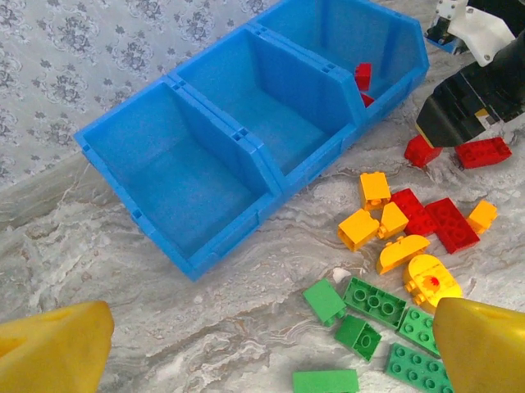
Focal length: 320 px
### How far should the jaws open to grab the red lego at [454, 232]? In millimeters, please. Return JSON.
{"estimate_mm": 37}

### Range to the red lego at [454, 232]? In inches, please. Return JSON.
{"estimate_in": 15.1}

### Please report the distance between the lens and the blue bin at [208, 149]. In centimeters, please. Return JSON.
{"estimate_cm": 50.2}

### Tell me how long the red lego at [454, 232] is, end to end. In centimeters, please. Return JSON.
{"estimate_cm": 6.4}

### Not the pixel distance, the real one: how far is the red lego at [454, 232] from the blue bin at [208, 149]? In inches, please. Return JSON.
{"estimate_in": 14.1}

